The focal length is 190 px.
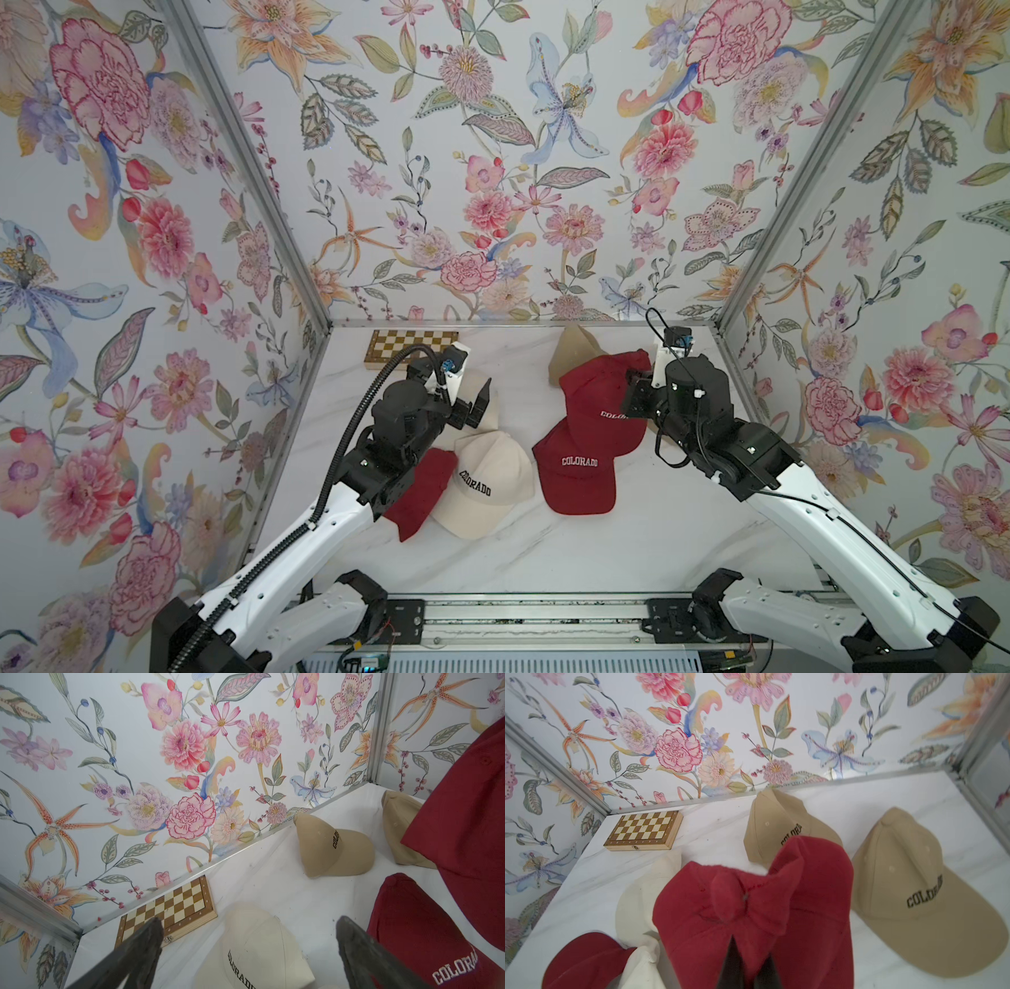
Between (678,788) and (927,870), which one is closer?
(927,870)

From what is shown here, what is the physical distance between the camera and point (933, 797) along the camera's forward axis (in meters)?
0.474

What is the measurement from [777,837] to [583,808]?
0.779m

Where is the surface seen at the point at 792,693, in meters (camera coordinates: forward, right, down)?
(0.445, 0.079, -0.296)

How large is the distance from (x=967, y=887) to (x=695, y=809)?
0.650 metres

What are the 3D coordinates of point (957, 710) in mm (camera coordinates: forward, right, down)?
(456, 451, -253)

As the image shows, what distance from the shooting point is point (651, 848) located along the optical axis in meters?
0.556

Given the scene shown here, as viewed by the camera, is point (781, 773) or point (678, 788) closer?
point (781, 773)

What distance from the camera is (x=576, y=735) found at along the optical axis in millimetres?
534

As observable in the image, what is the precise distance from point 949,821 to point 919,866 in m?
0.203

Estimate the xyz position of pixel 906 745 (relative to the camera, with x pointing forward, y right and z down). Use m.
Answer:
(0.526, 0.392, -0.209)

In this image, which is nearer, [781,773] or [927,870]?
[927,870]

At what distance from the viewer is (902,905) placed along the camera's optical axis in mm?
327

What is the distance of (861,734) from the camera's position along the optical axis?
510 mm

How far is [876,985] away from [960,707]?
568 millimetres

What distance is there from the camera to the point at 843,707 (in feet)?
1.530

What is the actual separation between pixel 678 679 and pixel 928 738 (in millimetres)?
624

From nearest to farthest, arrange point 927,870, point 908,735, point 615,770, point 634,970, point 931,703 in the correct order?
point 634,970
point 927,870
point 931,703
point 908,735
point 615,770

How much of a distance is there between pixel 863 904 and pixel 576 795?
37.80 inches

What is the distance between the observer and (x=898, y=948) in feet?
1.076

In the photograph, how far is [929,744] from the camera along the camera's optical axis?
0.519 meters

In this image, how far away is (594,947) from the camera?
41.4 cm

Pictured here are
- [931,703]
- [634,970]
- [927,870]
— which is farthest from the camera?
[931,703]
